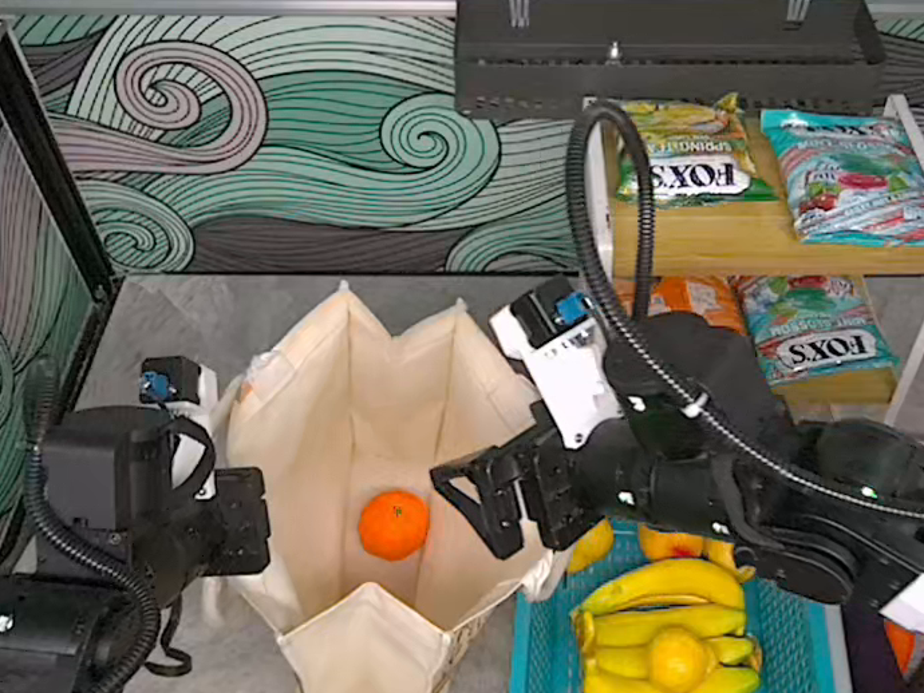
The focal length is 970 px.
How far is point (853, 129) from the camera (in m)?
0.853
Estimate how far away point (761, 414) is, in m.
0.469
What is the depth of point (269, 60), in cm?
105.1
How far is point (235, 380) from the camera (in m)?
0.764
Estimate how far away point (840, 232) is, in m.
0.775
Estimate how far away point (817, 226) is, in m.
0.776
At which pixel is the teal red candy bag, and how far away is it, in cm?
(859, 182), 79.0 cm
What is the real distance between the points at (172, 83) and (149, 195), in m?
0.168
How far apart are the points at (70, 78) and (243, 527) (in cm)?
67.3
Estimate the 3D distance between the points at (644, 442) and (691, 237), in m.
0.360
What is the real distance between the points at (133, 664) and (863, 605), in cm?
34.9
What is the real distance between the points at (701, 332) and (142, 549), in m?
0.334
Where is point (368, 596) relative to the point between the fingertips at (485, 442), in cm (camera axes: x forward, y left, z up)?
1.0, 7.9, -10.5
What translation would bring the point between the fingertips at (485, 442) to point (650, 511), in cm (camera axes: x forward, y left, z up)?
-12.4, -9.3, -2.7
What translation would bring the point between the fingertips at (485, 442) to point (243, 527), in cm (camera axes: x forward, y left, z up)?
-1.2, 15.8, -5.5
